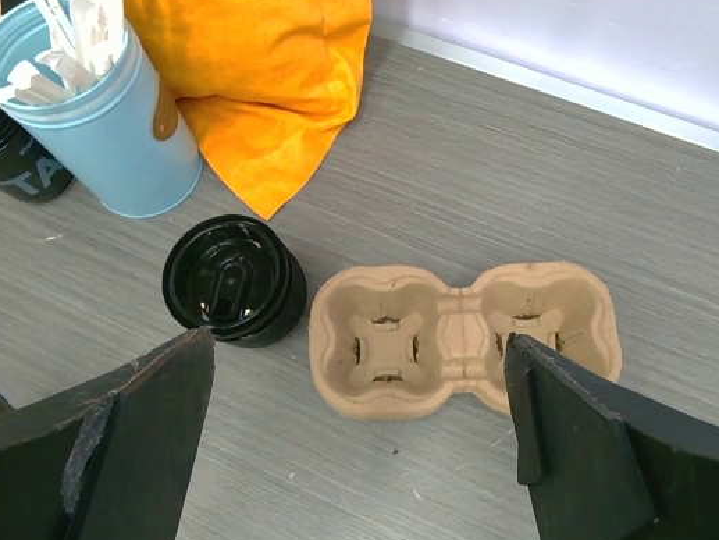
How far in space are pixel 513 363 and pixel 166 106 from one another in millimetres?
387

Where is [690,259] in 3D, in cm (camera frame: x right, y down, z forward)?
(28.0, -0.9, 45.5)

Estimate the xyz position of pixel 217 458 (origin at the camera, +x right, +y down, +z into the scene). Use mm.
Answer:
(-110, 146, 420)

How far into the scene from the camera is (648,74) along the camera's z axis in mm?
503

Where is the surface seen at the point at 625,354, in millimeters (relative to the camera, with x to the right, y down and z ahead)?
(212, 67, 429)

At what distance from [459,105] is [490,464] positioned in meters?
0.327

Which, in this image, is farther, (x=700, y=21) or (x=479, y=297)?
(x=700, y=21)

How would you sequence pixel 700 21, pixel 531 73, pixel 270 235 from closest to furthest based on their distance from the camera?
pixel 270 235
pixel 700 21
pixel 531 73

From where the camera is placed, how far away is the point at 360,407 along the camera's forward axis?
364mm

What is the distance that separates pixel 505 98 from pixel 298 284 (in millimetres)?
281

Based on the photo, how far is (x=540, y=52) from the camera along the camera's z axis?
53.7 cm

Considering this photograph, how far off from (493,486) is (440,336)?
0.124 metres

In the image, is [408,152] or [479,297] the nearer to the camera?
[479,297]

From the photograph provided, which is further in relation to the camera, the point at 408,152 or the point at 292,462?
the point at 408,152

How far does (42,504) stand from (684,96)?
58.4cm

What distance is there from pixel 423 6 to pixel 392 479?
0.453 metres

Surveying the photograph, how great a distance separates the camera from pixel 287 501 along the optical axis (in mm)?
405

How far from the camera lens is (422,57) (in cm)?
54.8

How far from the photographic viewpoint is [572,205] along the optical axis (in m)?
0.479

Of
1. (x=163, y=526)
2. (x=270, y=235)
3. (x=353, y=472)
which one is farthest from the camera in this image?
(x=353, y=472)

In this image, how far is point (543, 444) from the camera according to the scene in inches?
4.59

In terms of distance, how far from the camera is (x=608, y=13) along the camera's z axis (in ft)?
1.539

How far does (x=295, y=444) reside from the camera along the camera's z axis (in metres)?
0.420
